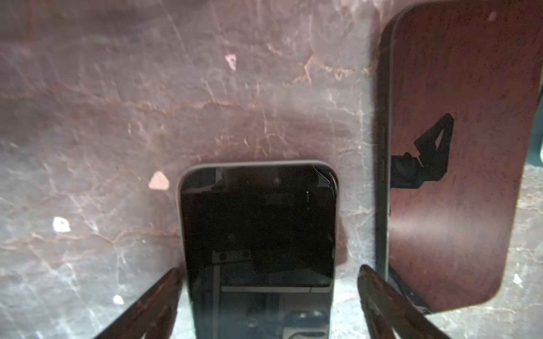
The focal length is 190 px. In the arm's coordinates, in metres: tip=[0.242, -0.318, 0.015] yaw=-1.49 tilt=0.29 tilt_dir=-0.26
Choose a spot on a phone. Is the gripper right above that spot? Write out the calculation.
Phone: at (257, 211)
Where the gripper would land: (267, 278)
Gap right in the picture ≈ -0.004 m
Gap up in the picture ≈ 0.033 m
Picture right, in the arm's axes = (cos(yaw), sin(yaw)) = (cos(-1.49), sin(-1.49)) = (0.081, -0.997)
Picture up, in the arm's axes = (-sin(yaw), cos(yaw)) = (0.997, 0.081)
Move = gap right × picture right + gap up × picture up = -0.004 × (0.081, -0.997) + 0.033 × (0.997, 0.081) = (0.033, 0.007) m
New position = tip + move = (0.242, -0.318) + (0.033, 0.007) = (0.275, -0.311) m
Length of the move = √(0.033² + 0.007²) = 0.034 m
Lined up (within 0.02 m)? 0.034 ≥ 0.02, so no
